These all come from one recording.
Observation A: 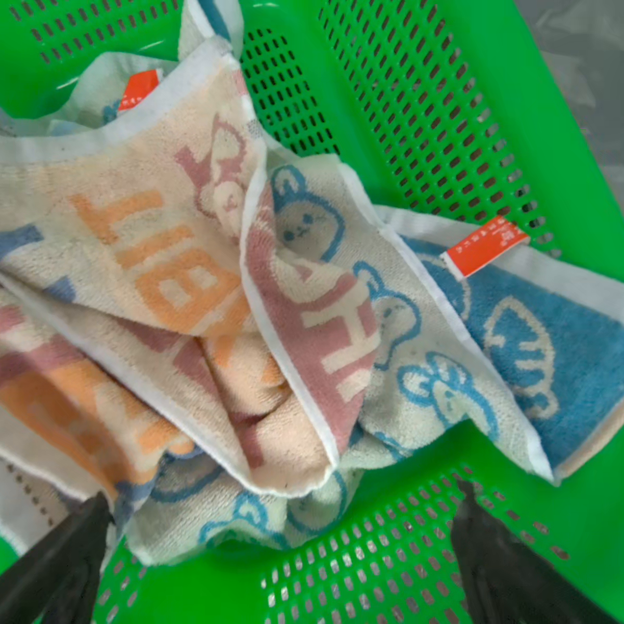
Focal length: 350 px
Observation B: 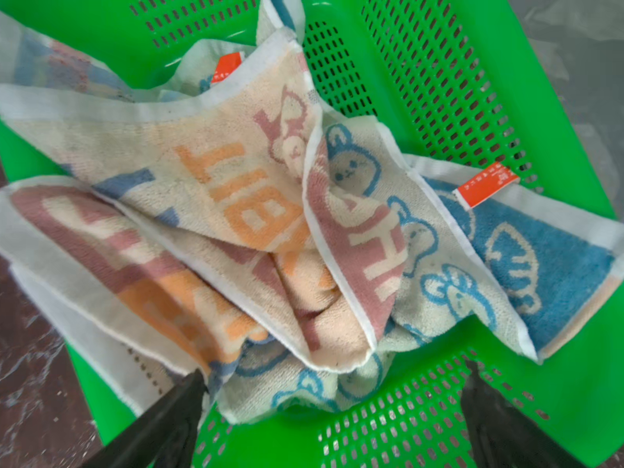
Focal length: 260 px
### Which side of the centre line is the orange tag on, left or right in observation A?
right

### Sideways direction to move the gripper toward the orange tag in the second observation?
right

